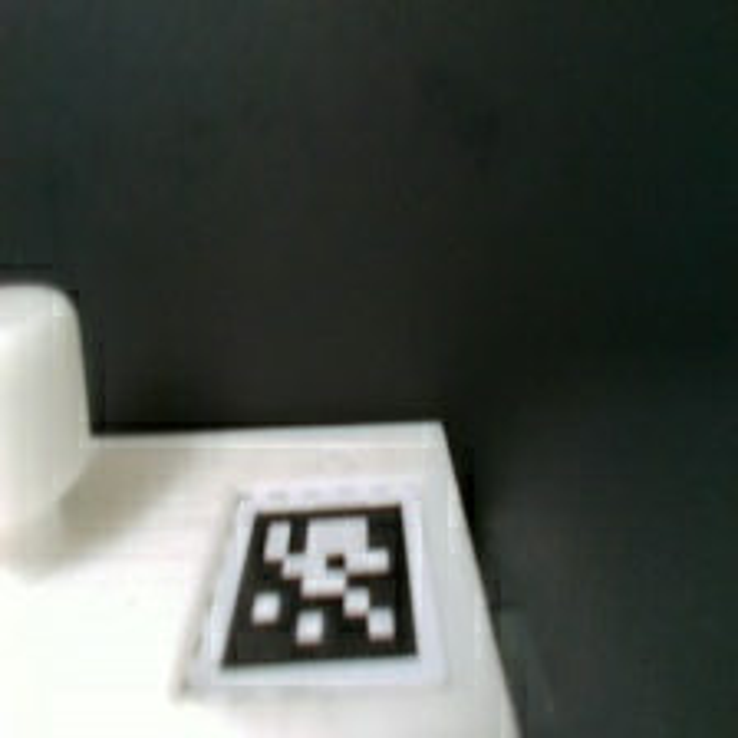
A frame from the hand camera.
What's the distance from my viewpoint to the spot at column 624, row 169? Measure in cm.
11.6 cm

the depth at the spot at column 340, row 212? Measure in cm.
11.6 cm

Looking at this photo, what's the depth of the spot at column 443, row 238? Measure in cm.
11.8 cm

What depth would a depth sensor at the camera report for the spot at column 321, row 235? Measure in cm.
11.7 cm

